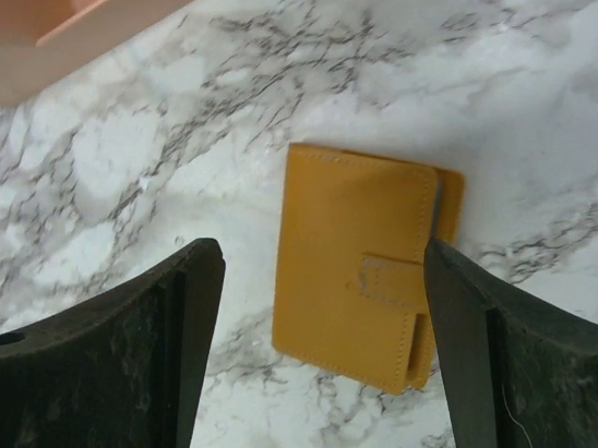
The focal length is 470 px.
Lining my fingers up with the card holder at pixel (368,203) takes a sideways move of 1.8 cm right.
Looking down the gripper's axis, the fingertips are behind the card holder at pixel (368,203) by 4.3 cm.
